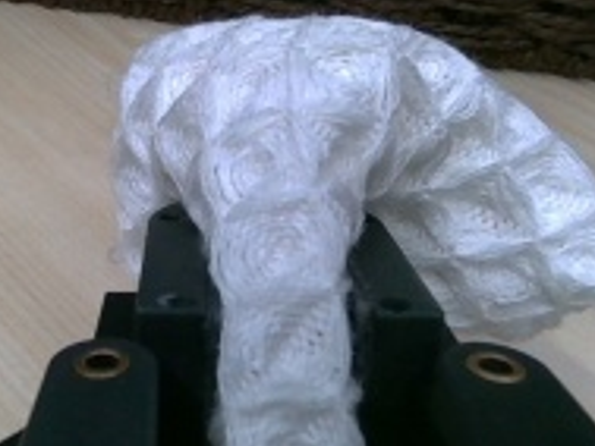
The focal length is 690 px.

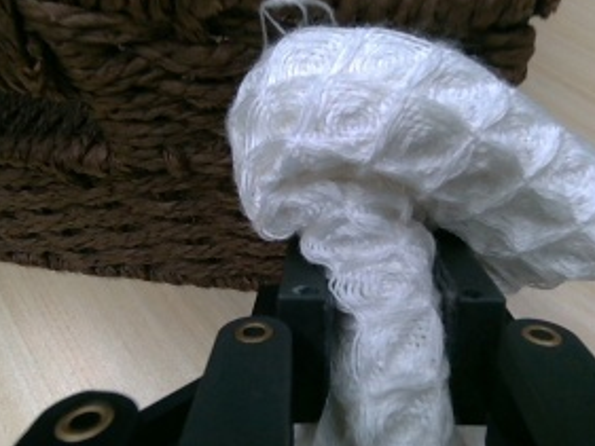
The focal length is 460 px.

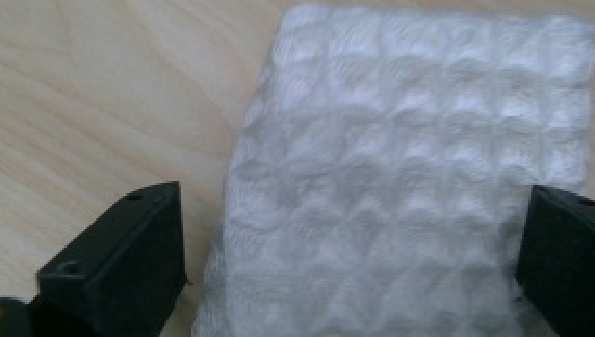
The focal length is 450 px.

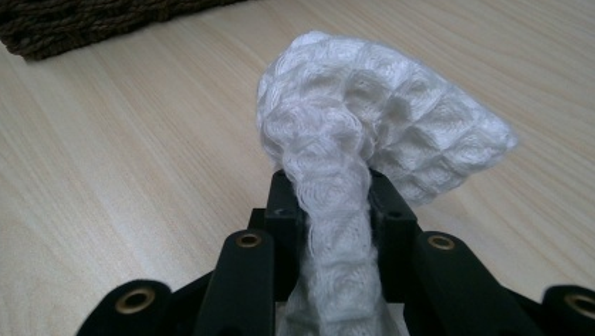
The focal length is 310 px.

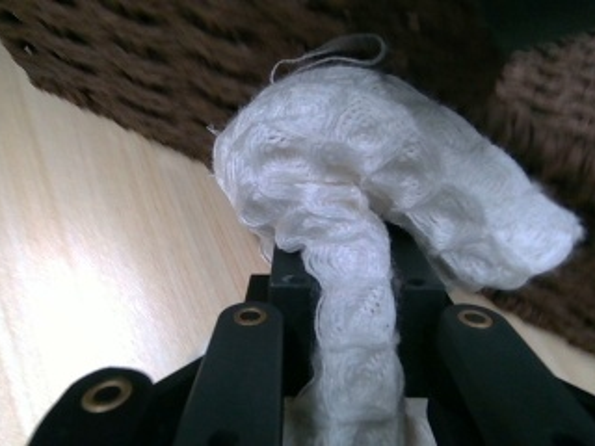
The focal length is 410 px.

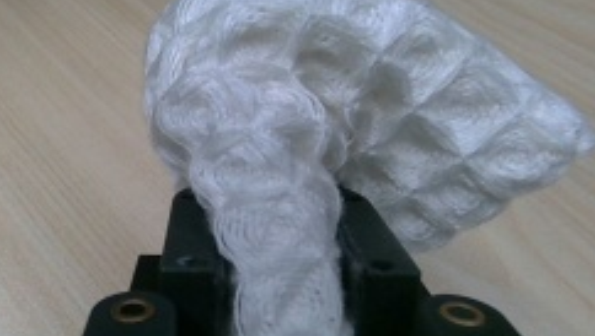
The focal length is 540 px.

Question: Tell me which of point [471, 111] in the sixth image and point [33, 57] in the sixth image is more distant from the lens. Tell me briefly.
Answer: Point [33, 57] in the sixth image, by depth.

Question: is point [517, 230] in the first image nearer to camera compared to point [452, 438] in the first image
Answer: No

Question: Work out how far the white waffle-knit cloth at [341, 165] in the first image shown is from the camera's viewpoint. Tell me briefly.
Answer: I'd say 3.4in.

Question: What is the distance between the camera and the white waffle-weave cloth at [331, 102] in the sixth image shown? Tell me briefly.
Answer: 3.5in.

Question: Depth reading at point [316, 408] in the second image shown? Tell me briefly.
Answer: Close to 3.0in.

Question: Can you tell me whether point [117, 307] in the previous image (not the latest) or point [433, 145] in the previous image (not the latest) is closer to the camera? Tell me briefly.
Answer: point [433, 145] in the previous image (not the latest)

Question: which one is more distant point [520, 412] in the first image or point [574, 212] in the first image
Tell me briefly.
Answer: Point [574, 212] in the first image lies farther out.

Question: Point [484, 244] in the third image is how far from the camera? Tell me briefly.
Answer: Point [484, 244] in the third image sits about 3.6in away.

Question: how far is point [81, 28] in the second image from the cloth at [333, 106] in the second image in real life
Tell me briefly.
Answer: Best guess: 1.9in.

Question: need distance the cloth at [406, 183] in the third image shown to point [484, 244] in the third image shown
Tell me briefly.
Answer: 0.8in

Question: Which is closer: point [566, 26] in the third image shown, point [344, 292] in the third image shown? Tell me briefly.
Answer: Closer: point [344, 292] in the third image shown

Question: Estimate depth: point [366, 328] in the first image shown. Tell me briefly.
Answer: 3.0in from the camera.

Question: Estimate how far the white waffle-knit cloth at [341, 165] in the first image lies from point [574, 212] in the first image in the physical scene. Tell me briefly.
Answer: About 1.3in, straight-line.

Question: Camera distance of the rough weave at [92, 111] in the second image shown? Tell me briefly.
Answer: Roughly 4.0in.

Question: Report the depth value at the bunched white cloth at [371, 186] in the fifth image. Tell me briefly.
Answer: About 3.1in from the camera.

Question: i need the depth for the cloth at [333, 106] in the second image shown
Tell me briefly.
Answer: 2.5in or so.

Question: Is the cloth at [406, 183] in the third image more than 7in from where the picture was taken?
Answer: No

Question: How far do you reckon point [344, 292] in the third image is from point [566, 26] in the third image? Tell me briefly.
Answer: Just about 3.5in.

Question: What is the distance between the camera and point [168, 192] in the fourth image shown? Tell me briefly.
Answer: The depth is 6.1in.

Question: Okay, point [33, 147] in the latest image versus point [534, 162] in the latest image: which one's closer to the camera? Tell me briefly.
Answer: Point [534, 162] in the latest image is closer.

